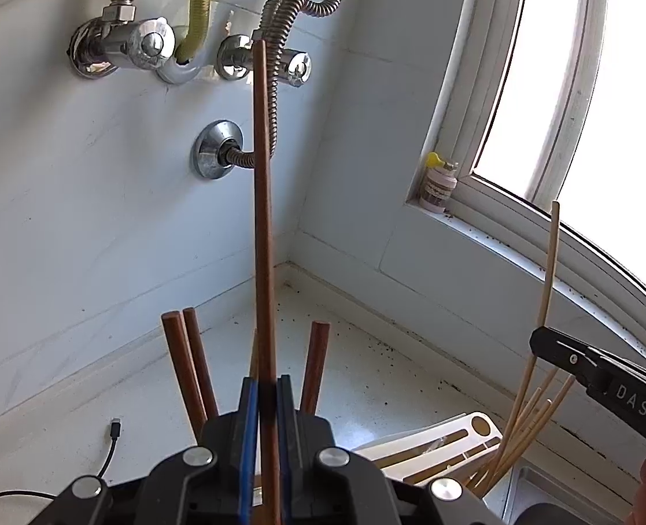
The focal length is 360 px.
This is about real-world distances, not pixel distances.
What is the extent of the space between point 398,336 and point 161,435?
37.3 cm

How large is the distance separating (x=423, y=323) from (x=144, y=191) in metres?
0.424

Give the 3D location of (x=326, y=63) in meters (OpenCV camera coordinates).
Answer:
(0.013, -0.269, 0.428)

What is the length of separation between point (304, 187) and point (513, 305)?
1.161ft

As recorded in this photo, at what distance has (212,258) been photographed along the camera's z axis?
0.424m

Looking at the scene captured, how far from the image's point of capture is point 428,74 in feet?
1.358

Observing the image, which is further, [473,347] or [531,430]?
[473,347]

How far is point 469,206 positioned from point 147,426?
0.519 metres

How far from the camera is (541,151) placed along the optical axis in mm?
460

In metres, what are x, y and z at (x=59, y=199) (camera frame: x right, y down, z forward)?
(-0.194, -0.054, 0.211)

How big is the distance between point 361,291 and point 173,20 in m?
0.456

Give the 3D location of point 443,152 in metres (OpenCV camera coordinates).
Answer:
(0.184, -0.167, 0.499)

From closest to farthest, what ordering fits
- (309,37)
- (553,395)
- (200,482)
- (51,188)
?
(200,482)
(51,188)
(309,37)
(553,395)

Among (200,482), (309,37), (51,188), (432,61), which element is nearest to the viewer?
(200,482)

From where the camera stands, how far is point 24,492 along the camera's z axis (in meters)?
0.183

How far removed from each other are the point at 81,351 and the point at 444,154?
21.11 inches

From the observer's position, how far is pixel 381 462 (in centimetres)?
17.6

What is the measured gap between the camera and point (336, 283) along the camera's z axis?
583 mm

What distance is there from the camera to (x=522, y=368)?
1.510ft

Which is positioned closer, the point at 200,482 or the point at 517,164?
the point at 200,482

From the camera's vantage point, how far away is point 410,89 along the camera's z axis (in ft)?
1.418

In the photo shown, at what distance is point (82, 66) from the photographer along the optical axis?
17.3cm

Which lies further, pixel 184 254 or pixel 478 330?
pixel 478 330
